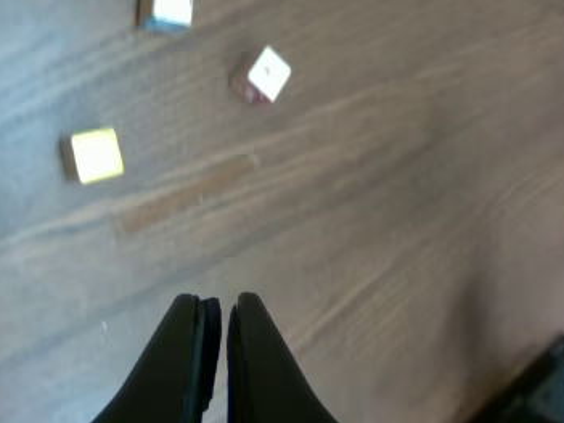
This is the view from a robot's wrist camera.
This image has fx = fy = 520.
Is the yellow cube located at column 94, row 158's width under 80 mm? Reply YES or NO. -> YES
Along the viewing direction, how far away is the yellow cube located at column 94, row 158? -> 335 mm
